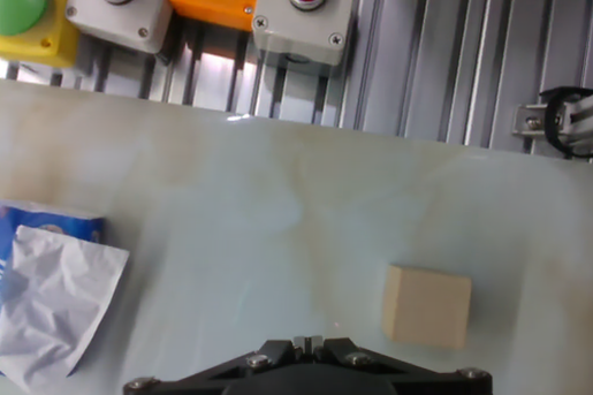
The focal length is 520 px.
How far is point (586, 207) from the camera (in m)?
0.495
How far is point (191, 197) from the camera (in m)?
0.476
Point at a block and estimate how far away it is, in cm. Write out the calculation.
Position in the image: (425, 294)
Edges: (421, 343), (430, 271)
Size in the image = √((430 − 421)² + (343 − 271)²) = 73 px
Real size ≈ 5.8 cm
Distance from the camera = focal length × real size ÷ size in the image = 520 × 5.8 ÷ 73 = 41.3 cm
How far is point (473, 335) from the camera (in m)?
0.484
